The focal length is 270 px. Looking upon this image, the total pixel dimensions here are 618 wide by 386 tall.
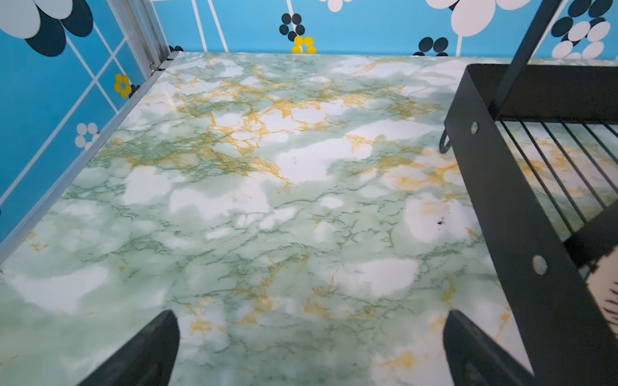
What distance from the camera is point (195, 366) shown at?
16.0 centimetres

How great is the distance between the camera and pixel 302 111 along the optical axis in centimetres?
29.5

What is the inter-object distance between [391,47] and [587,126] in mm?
248

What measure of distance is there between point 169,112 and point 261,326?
0.817 ft

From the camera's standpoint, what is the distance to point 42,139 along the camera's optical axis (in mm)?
264

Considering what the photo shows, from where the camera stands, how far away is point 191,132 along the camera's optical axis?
0.281 m

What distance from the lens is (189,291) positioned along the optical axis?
18.4 centimetres

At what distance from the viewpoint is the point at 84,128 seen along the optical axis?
0.999ft

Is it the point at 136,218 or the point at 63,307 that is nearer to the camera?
the point at 63,307

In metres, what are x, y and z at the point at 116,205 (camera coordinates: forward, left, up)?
(0.228, 0.162, -0.009)

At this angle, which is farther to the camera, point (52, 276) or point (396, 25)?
point (396, 25)

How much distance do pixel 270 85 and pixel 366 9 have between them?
177 millimetres

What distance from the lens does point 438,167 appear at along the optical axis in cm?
24.3

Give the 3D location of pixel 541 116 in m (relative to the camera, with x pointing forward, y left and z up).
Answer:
(0.259, -0.222, 0.069)

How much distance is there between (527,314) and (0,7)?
0.453m

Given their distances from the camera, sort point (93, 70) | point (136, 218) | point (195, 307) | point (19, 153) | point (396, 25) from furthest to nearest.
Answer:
point (396, 25)
point (93, 70)
point (19, 153)
point (136, 218)
point (195, 307)

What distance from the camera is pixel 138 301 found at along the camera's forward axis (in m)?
0.181

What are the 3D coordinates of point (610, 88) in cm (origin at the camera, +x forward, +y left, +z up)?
(23.2, -26.1, 8.5)

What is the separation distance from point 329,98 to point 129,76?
0.283m

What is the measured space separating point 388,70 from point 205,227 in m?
0.288

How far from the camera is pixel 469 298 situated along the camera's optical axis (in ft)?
0.581

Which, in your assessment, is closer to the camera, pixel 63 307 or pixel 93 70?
pixel 63 307

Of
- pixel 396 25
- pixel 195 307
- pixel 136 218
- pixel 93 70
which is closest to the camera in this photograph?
pixel 195 307
